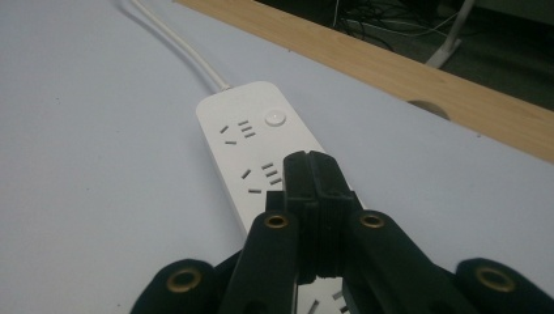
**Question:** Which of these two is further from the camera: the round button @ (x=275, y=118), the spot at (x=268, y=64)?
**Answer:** It would be the spot at (x=268, y=64).

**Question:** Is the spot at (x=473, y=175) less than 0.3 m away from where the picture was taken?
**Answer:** yep

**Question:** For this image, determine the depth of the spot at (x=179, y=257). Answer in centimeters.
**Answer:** It's about 17.7 cm away.

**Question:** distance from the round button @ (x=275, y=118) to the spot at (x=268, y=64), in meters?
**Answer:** 0.112 m

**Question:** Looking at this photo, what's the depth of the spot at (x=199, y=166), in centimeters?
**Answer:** About 21.7 cm.

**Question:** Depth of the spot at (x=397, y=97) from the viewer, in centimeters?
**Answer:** I'd estimate 28.6 cm.

